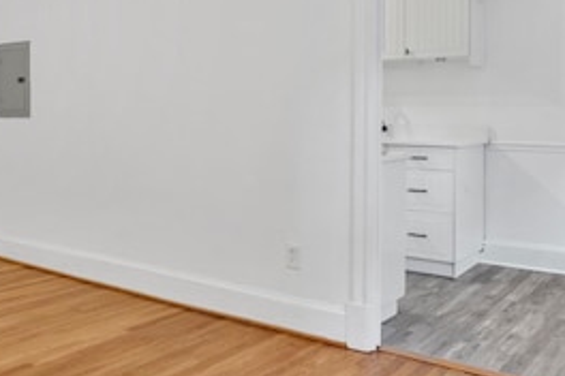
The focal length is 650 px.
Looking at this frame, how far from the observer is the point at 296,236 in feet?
11.5

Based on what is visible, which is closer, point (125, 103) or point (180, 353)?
point (180, 353)

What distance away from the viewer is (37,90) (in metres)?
4.54

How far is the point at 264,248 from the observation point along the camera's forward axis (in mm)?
3626

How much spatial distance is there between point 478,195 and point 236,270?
89.2 inches

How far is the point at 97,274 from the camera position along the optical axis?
14.1 feet

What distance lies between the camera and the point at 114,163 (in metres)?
4.20

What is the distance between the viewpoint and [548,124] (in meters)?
5.07

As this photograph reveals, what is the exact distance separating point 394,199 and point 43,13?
2.76m

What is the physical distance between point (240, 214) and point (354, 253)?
0.70 m

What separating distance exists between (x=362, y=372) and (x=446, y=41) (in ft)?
9.37

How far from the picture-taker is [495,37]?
204 inches

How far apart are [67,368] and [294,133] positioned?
62.6 inches

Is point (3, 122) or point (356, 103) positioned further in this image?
point (3, 122)

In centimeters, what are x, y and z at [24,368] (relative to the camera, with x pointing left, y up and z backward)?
(116, -80, -288)

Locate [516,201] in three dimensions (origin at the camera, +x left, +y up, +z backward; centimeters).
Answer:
(-168, -7, -522)

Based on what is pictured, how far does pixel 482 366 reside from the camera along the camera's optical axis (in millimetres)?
3244

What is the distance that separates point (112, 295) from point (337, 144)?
177 cm

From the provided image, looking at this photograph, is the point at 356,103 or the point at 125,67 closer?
the point at 356,103

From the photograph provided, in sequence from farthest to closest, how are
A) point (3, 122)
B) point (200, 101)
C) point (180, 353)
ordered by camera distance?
point (3, 122) → point (200, 101) → point (180, 353)

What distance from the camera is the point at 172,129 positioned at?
3909 mm

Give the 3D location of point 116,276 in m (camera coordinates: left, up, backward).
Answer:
(1.09, -0.57, -4.20)

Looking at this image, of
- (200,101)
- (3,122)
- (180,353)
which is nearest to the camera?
(180,353)
